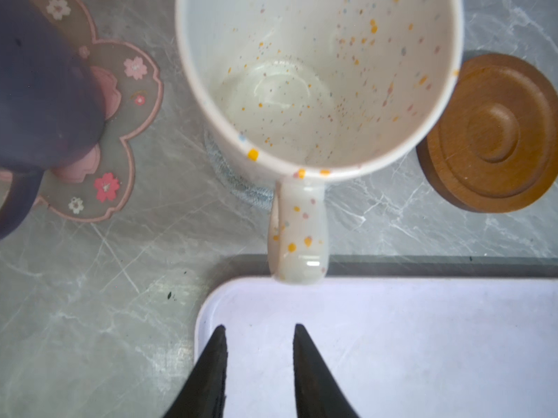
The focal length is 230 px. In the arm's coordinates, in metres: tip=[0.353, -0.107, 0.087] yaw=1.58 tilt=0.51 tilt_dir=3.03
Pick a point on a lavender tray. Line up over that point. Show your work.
Lavender tray: pixel (441, 344)
Where the gripper would land: (251, 287)
Offset right in the image ≈ 0.142 m
Offset up in the image ≈ -0.043 m
Image right, in the arm's axes = (cos(yaw), sin(yaw)) = (cos(1.58), sin(1.58)) = (-0.009, 1.000)
Image up, in the arm's axes = (-sin(yaw), cos(yaw)) = (-1.000, -0.009)
Move = offset right · image right + offset up · image up = 0.142 · (-0.009, 1.000) + (-0.043) · (-1.000, -0.009) = (0.042, 0.142) m
Target = tip + move = (0.353, -0.107) + (0.042, 0.142) = (0.395, 0.035) m
Length of the move = √(0.042² + 0.142²) = 0.148 m
Lined up to begin with (within 0.02 m)? 0.148 ≥ 0.02, so no
